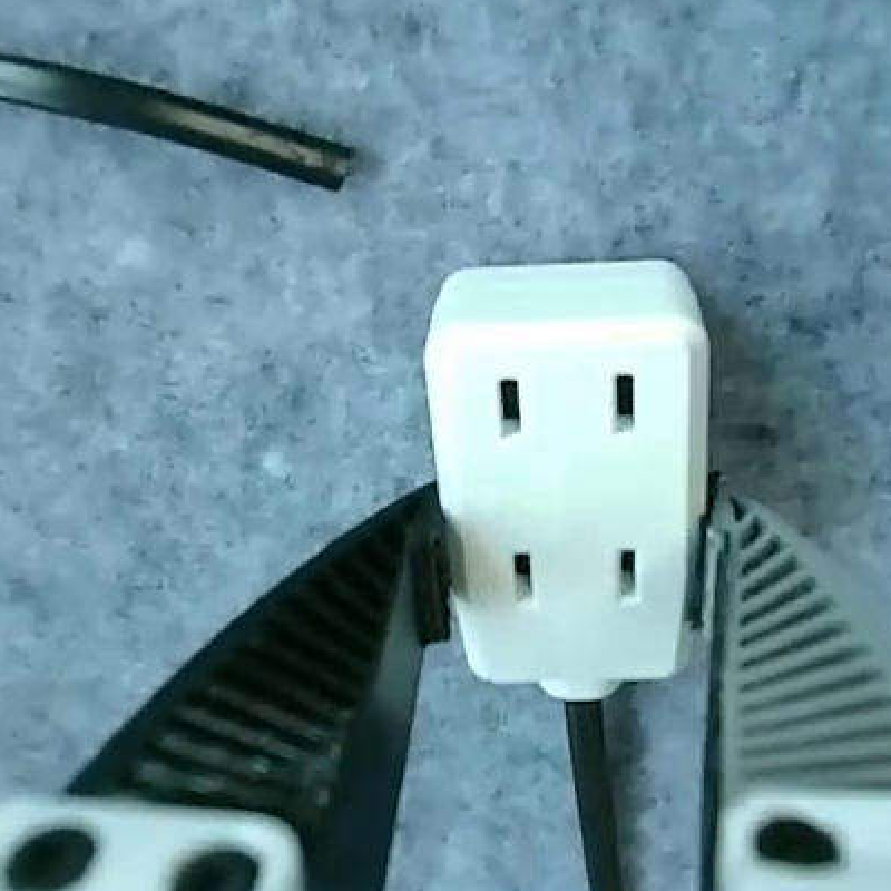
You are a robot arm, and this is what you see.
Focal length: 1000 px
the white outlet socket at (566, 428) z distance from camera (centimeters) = 10.6
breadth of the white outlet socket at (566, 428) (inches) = 1.2
